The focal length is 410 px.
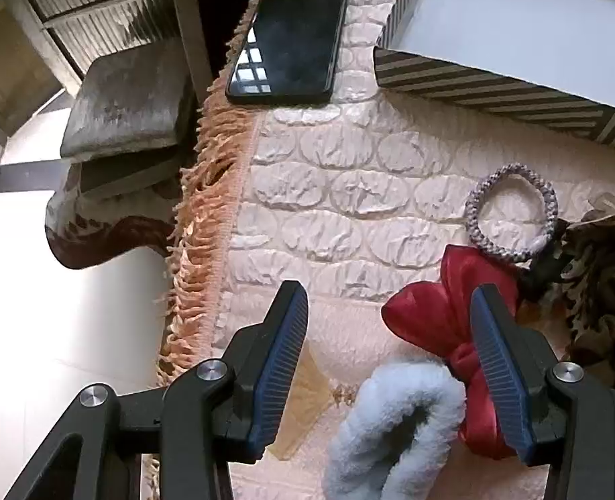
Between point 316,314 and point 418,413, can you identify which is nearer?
point 418,413

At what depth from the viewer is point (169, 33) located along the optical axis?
899 mm

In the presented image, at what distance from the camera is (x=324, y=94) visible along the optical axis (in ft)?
0.826

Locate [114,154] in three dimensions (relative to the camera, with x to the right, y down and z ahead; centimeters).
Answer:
(-35.0, -15.5, 66.7)

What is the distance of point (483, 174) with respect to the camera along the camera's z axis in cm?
21.9

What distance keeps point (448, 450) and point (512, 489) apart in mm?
64

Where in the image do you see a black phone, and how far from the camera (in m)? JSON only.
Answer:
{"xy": [292, 35], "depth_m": 0.275}

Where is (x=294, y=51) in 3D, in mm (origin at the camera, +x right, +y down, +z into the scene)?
(-14, -139, 269)

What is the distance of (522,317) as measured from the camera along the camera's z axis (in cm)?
18.5

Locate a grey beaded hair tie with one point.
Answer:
(512, 213)

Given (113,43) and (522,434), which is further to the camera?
(113,43)

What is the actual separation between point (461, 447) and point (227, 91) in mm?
256

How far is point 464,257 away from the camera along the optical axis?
0.625 feet

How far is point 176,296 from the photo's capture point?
0.751 ft

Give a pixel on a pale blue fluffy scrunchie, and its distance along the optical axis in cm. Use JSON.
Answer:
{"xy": [386, 448], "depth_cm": 15.0}

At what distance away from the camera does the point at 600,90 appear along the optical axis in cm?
22.1

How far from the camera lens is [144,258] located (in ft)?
3.806

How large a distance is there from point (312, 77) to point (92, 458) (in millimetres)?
251

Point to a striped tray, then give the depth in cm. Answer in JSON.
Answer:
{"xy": [566, 106], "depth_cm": 19.3}

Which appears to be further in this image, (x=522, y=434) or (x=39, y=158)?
(x=39, y=158)

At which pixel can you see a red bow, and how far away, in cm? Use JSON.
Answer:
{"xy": [438, 314], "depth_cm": 17.3}

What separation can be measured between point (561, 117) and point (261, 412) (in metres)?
0.230
